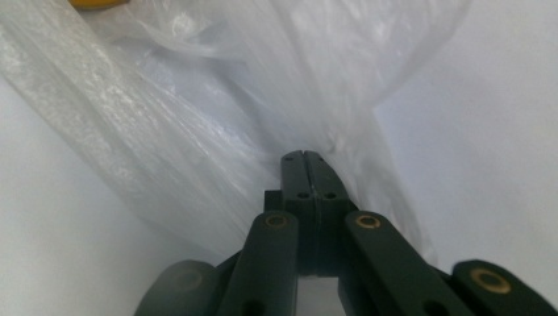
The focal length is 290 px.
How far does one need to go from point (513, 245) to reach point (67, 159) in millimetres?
175

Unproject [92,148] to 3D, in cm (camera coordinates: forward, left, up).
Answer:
(9.3, 6.1, 0.3)

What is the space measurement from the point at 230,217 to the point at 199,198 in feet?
0.041

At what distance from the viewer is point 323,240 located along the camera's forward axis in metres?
0.077

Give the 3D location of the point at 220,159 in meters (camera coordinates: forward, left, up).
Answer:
(0.100, 0.020, -0.001)

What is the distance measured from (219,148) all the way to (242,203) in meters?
0.021

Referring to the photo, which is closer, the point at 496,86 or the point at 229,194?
the point at 229,194

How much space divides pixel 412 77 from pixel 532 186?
0.071m

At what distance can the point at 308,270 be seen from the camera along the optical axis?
0.078 metres

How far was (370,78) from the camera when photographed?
0.113m

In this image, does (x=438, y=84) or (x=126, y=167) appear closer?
(x=126, y=167)

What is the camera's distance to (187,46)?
0.354 feet

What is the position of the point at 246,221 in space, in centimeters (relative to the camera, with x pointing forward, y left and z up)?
(9.7, 1.1, -2.2)

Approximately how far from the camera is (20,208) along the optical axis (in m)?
0.108

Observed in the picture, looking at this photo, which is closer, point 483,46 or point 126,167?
point 126,167

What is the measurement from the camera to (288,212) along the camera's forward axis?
0.078 meters

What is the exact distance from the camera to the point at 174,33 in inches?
4.26

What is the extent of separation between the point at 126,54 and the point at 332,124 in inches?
3.20

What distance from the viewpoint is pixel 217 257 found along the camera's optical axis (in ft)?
0.304

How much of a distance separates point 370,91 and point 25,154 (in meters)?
0.139

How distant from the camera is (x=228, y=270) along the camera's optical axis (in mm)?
62
